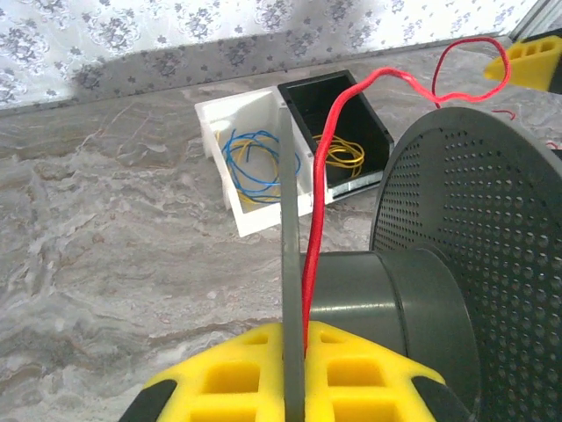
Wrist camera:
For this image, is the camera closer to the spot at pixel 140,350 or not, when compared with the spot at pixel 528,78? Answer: nope
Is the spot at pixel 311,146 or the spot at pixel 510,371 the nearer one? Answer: the spot at pixel 510,371
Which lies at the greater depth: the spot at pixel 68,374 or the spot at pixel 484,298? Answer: the spot at pixel 68,374
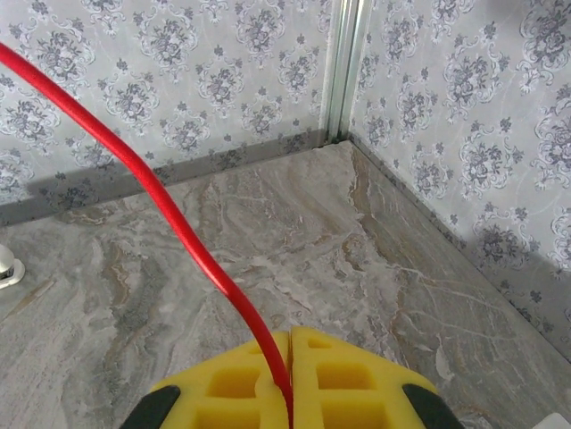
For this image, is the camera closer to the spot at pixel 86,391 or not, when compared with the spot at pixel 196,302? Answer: yep
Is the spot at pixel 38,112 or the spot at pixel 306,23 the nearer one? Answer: the spot at pixel 38,112
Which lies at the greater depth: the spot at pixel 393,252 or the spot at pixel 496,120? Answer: the spot at pixel 393,252
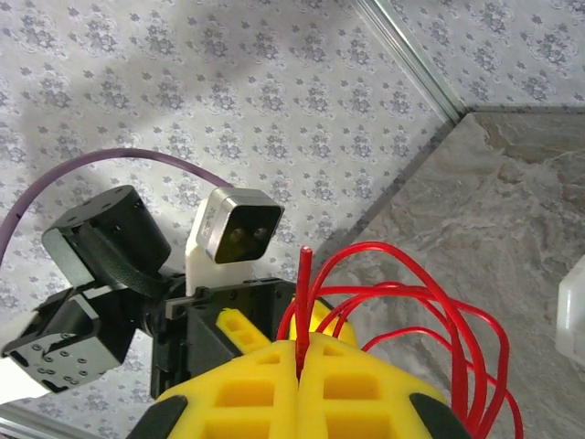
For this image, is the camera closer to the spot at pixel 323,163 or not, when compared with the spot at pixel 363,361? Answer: nope
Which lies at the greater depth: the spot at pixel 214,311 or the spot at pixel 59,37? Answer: the spot at pixel 59,37
